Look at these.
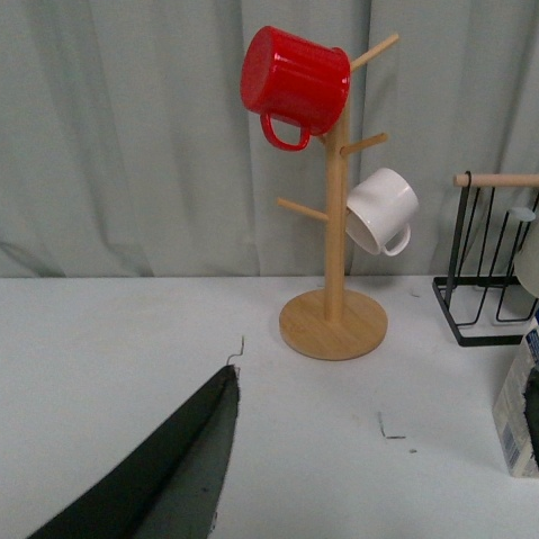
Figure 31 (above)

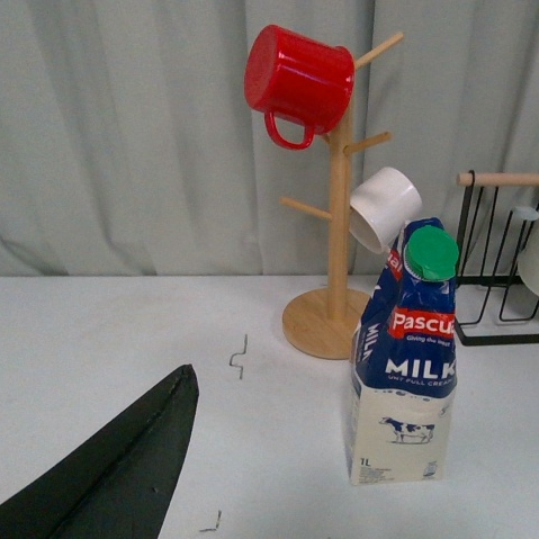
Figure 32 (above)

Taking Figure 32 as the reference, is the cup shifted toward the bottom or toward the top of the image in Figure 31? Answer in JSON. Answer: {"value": "toward the bottom"}
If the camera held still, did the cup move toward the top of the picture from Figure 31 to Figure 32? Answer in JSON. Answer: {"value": "yes"}
